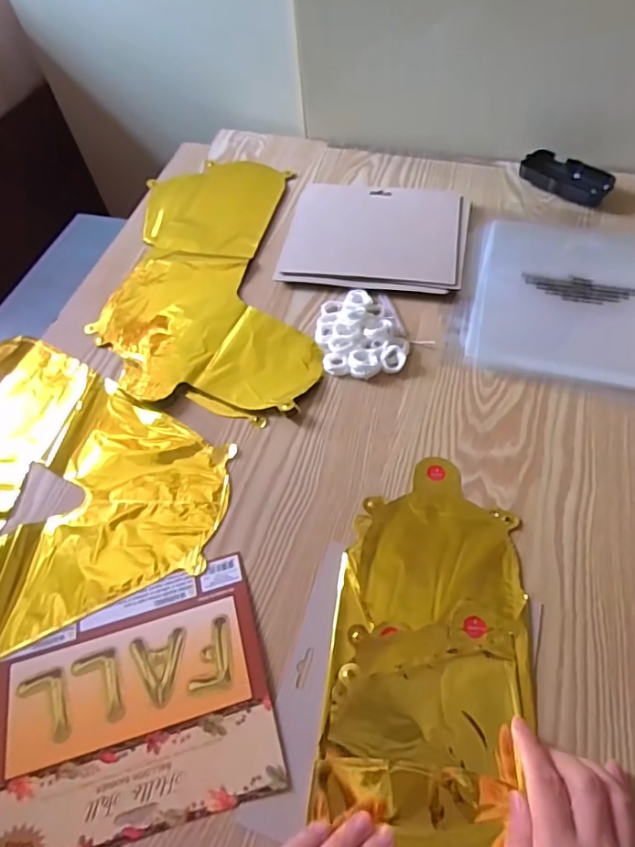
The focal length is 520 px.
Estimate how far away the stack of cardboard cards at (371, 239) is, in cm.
60.4
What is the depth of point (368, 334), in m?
0.512
